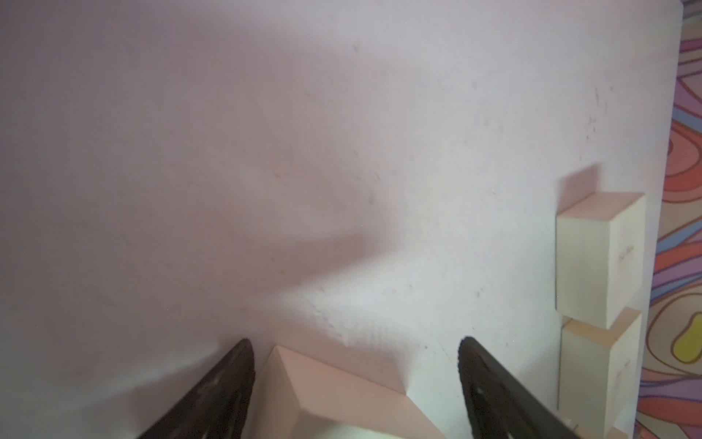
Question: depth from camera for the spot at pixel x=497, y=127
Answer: 15.8 cm.

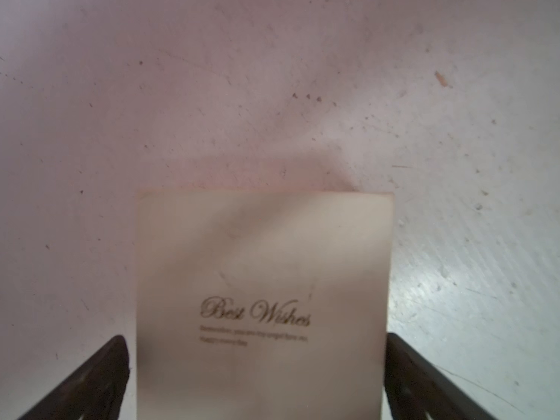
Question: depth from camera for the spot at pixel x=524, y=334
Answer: 12.4 cm.

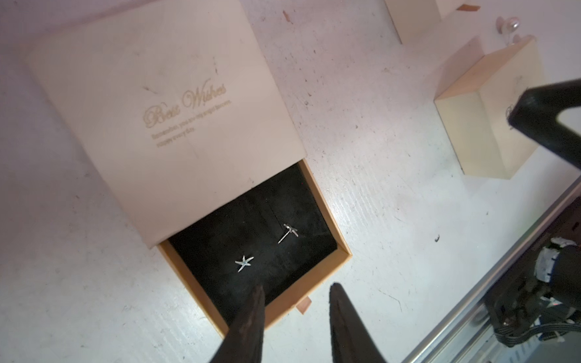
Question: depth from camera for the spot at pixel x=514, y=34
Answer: 21.3 cm.

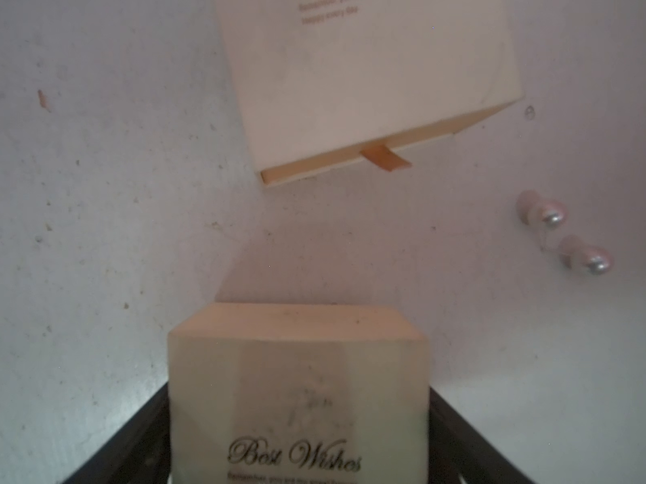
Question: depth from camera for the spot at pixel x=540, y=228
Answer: 14.0 cm.

